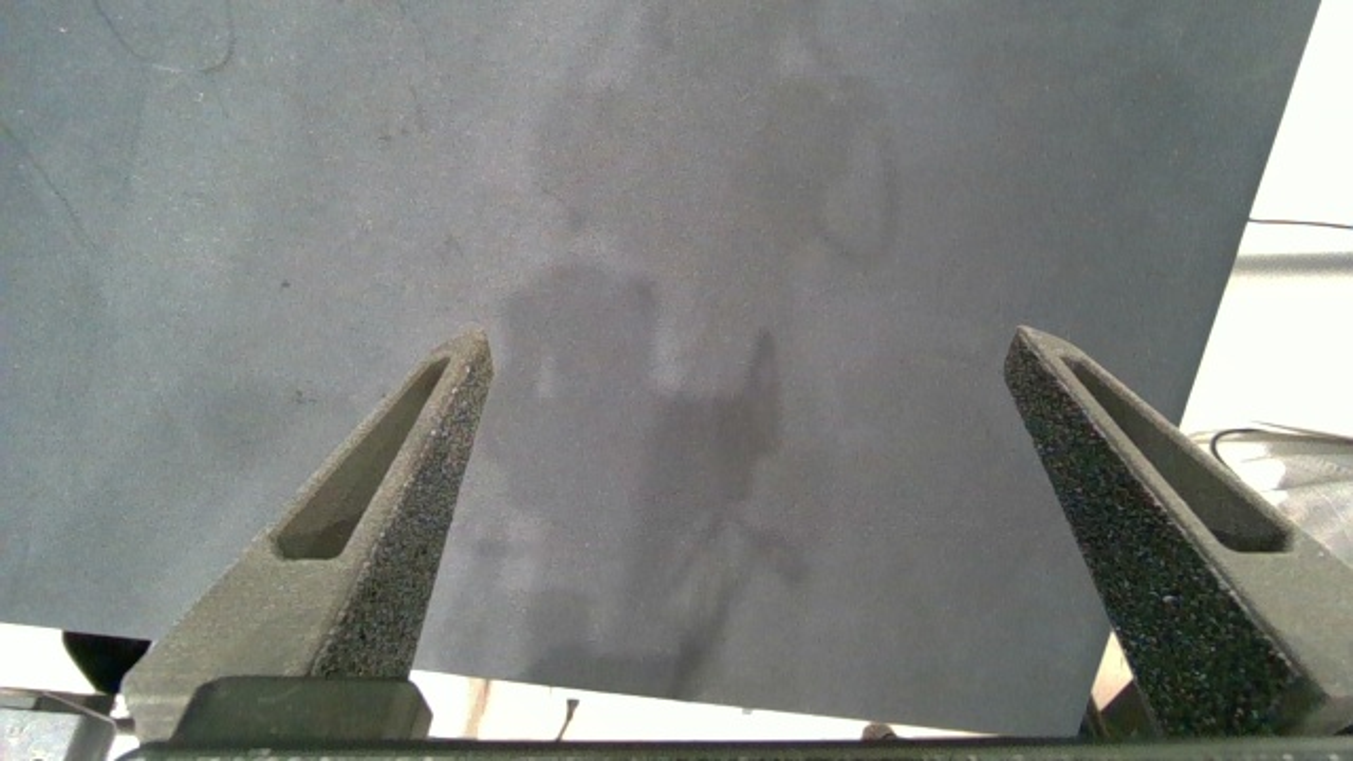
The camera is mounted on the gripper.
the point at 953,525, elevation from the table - 0.00 m.
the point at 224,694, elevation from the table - 0.24 m.
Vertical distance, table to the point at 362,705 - 0.24 m.
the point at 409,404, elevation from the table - 0.19 m.
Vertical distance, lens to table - 0.30 m.
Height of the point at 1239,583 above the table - 0.24 m.
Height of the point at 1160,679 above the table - 0.23 m.
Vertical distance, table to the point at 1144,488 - 0.23 m.
